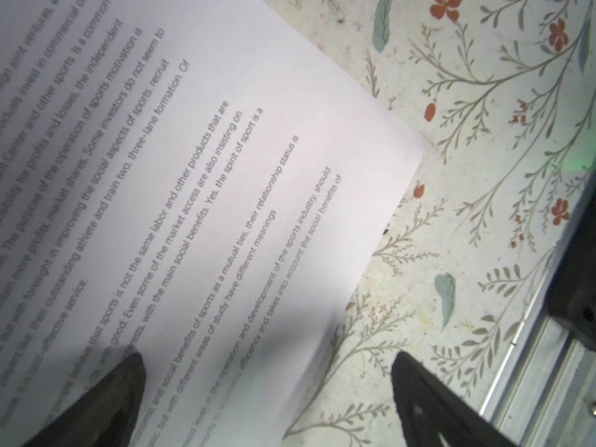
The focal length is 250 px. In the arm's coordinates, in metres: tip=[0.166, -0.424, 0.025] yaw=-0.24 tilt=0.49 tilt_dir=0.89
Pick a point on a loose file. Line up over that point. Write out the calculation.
Loose file: at (180, 174)
Where the gripper would land: (257, 349)
Gap right in the image ~ -0.030 m
Gap up in the image ~ 0.069 m
Image right, in the arm's axes = (cos(yaw), sin(yaw)) = (cos(-0.24), sin(-0.24)) = (0.971, -0.238)
Image up, in the arm's axes = (-sin(yaw), cos(yaw)) = (0.238, 0.971)
Move = gap right * image right + gap up * image up = -0.030 * (0.971, -0.238) + 0.069 * (0.238, 0.971) = (-0.013, 0.074) m
New position = tip + move = (0.166, -0.424) + (-0.013, 0.074) = (0.153, -0.350) m
Length of the move = sqrt((-0.013)**2 + 0.074**2) = 0.075 m
Already lined up (within 0.02 m)? 0.075 >= 0.02, so no
